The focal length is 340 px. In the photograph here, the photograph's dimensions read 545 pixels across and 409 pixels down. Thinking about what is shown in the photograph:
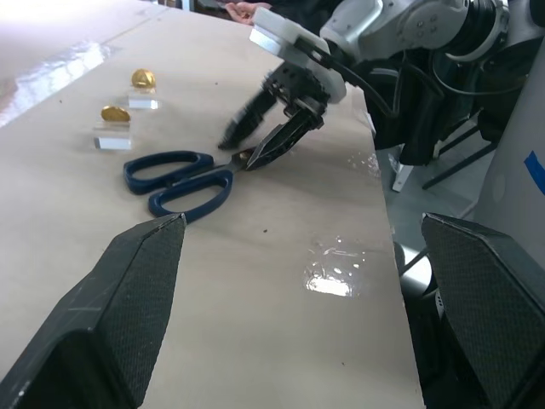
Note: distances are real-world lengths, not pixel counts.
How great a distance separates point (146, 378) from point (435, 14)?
348 millimetres

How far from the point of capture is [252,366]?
0.171 m

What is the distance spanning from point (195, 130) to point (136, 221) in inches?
5.21

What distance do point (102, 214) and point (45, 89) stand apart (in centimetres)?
19.8

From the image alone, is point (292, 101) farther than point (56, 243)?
Yes

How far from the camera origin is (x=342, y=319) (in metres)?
0.204

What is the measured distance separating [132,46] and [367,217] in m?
0.404

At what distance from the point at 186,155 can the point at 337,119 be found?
205 mm

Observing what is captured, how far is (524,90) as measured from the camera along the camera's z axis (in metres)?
0.236

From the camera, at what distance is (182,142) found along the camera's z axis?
0.314 m

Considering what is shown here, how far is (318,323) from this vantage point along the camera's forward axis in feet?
0.650

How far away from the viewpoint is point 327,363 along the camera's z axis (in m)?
0.180

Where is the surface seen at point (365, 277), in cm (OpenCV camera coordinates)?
(6.6, 5.2, 23.4)

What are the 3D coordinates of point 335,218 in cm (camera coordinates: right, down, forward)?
(5.2, 1.2, 27.4)

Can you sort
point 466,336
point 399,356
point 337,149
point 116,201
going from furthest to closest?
point 337,149, point 116,201, point 399,356, point 466,336

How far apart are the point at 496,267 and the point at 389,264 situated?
0.187 meters

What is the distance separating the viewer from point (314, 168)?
321mm

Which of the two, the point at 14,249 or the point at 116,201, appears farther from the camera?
the point at 116,201

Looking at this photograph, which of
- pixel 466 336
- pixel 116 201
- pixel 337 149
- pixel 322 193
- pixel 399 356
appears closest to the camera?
pixel 466 336

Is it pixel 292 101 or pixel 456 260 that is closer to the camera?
pixel 456 260

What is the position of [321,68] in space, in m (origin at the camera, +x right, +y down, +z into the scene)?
(0.043, -0.116, 0.289)

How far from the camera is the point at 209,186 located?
27.5cm

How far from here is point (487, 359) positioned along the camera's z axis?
70 mm
